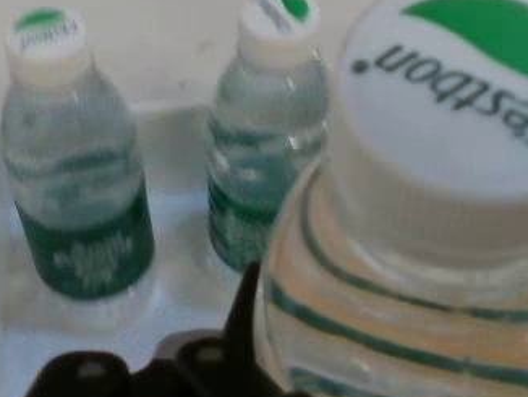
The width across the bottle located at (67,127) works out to 5.6 centimetres.
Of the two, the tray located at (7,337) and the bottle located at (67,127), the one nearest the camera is the bottle.
